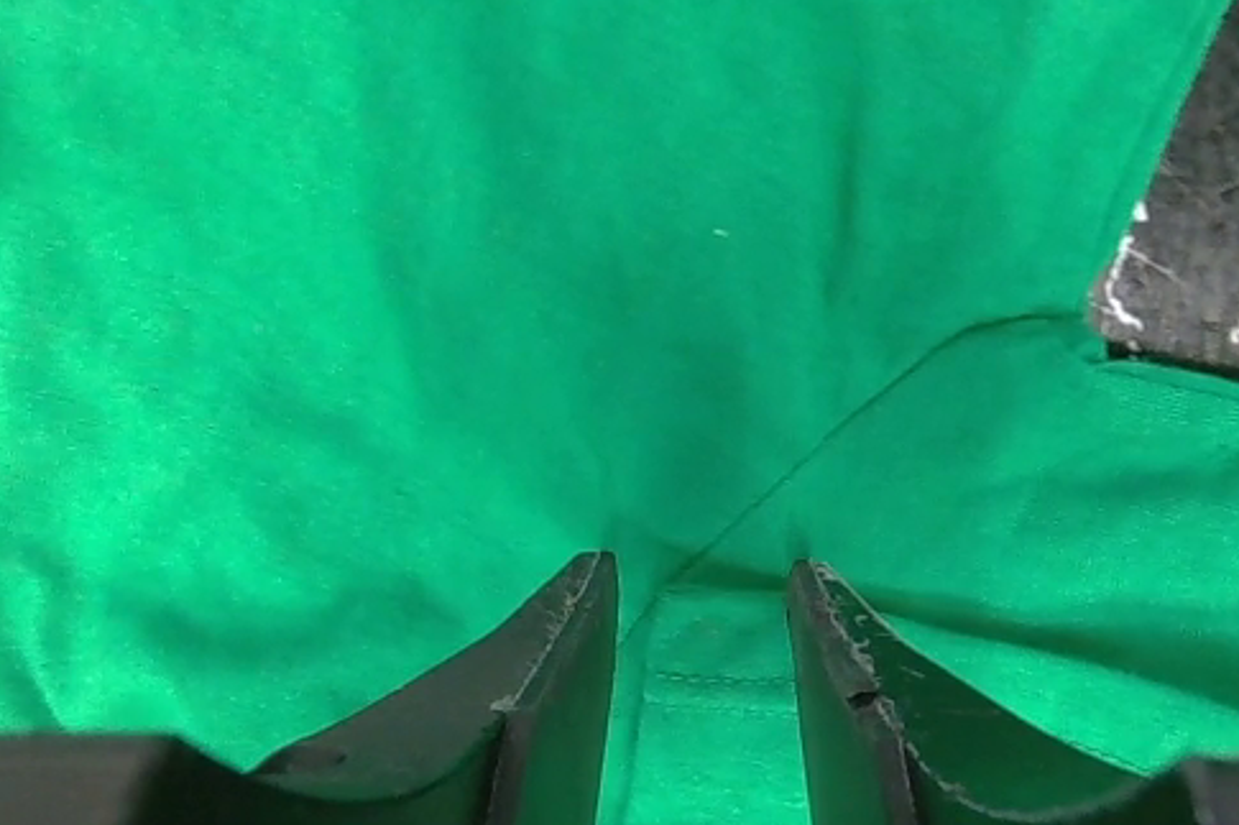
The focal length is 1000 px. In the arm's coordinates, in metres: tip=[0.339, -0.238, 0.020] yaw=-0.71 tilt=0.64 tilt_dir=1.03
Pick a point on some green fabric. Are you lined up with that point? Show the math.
Green fabric: pixel (399, 226)
Where the gripper would land, going straight down: (702, 589)
Error right in the image ≈ -0.042 m
Error up in the image ≈ 0.054 m
Image right, in the arm's axes = (cos(yaw), sin(yaw)) = (cos(-0.71), sin(-0.71)) = (0.758, -0.652)
Image up, in the arm's axes = (-sin(yaw), cos(yaw)) = (0.652, 0.758)
Move = error right * image right + error up * image up = -0.042 * (0.758, -0.652) + 0.054 * (0.652, 0.758) = (0.003, 0.068) m
New position = tip + move = (0.339, -0.238) + (0.003, 0.068) = (0.342, -0.170) m
Length of the move = sqrt(0.003^2 + 0.068^2) = 0.068 m
Lined up (within 0.02 m)? 0.068 >= 0.02, so no
